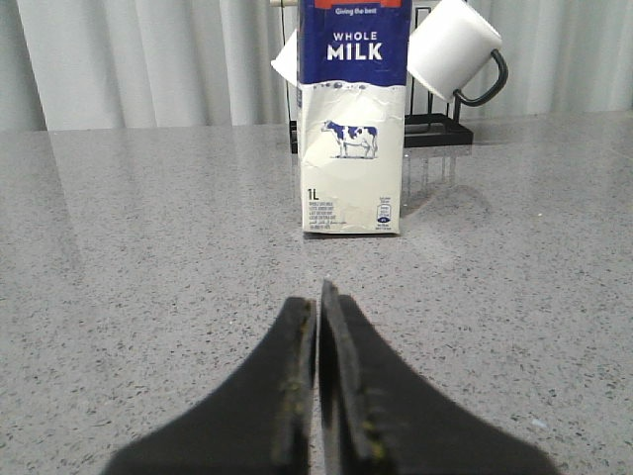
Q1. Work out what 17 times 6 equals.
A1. 17 times 6 equals 102.

Q2. Which one is deeper in the image, the milk at <353, 129> or the spot at pixel <566, 192>?
A2. the spot at pixel <566, 192>

Q3. How far does the camera sit from the spot at pixel <70, 204>? A rough figure will do.
A3. 46 cm

Q4. Tell me the distance from the camera to the spot at pixel <379, 377>. A rough figure will do.
A4. 8 cm

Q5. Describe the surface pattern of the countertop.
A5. It is grey with fine dark and light speckles all over.

Q6. Estimate the distance between the camera and the spot at pixel <476, 142>. A rough figure will do.
A6. 60 cm

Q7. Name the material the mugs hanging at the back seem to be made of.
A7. Glazed ceramic

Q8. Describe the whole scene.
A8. A carton of whole milk stands on a speckled grey countertop, with its top cut off by the edge of the photo. Behind it, white mugs hang on a dark rack in front of a pale panelled wall. The dark, blurry tips of a gripper reach in from the bottom.

